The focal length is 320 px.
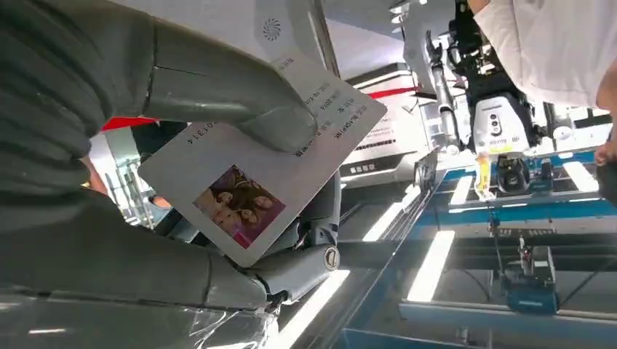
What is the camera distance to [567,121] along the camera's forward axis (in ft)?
5.700

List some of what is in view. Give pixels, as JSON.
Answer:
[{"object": "white card", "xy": [265, 171]}]
